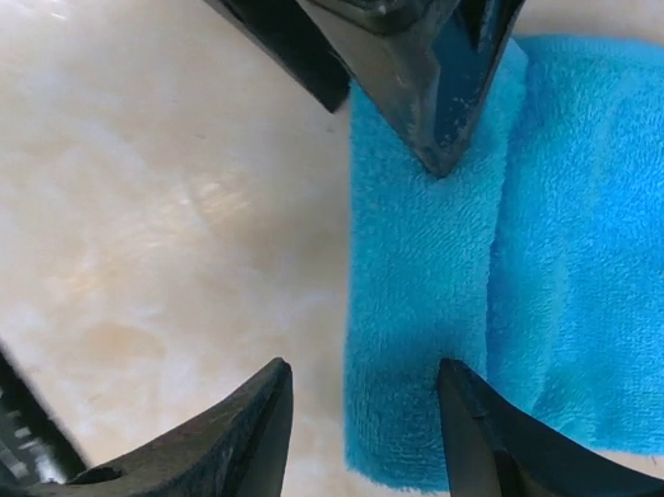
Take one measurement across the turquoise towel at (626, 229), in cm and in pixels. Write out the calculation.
Actual size: about 12.6 cm
Edge pixels: (621, 450), (632, 43)
Size in pixels = sqrt((632 - 621)^2 + (450 - 43)^2) = 407 px
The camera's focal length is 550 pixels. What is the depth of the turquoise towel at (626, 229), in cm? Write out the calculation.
Depth = focal length * actual size / size in pixels = 550 * 12.6 / 407 = 17.0 cm
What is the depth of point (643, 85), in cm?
16.2
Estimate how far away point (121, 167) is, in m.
0.16
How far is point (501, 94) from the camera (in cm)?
15.0
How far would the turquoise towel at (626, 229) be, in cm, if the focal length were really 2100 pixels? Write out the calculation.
Depth = focal length * actual size / size in pixels = 2100 * 12.6 / 407 = 65.0 cm
